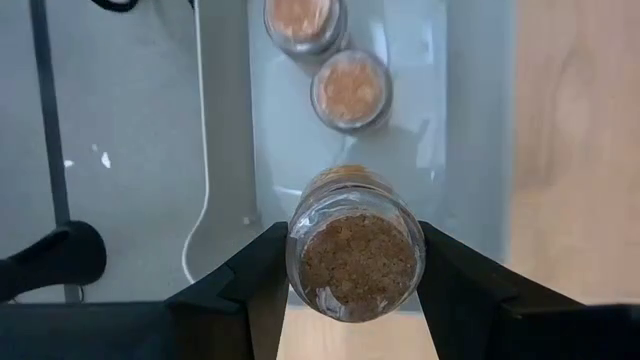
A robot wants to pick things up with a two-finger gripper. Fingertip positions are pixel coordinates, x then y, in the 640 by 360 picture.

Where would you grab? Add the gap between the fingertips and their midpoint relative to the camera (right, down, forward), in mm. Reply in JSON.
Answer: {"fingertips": [[302, 123], [409, 75]], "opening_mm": 61, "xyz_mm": [17, -44, 172]}

